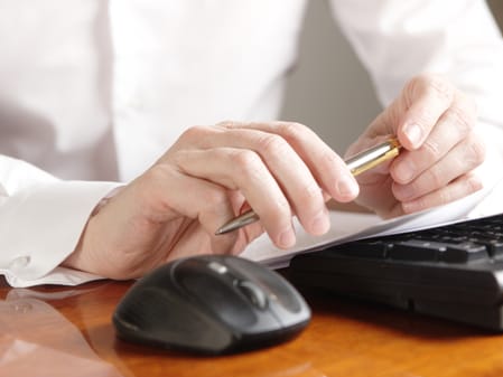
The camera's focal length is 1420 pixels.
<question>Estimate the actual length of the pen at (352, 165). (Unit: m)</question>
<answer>Roughly 0.131 metres</answer>
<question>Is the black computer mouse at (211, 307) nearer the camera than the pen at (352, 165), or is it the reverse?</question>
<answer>The black computer mouse</answer>
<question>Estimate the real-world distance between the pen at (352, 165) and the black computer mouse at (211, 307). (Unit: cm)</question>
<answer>Roughly 21.2 centimetres</answer>
